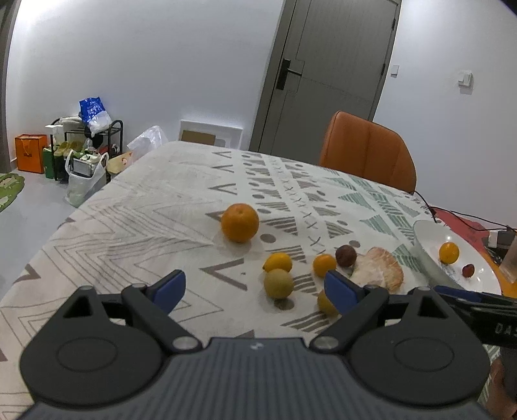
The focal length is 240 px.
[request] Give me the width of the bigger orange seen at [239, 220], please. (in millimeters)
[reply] 42 mm
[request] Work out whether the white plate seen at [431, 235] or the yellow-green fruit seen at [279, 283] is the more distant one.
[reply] the white plate
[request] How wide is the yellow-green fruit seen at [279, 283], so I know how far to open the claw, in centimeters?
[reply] 2.6 cm
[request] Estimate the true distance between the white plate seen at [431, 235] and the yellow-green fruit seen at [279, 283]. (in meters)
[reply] 0.332 m
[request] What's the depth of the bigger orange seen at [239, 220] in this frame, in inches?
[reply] 9.7 in
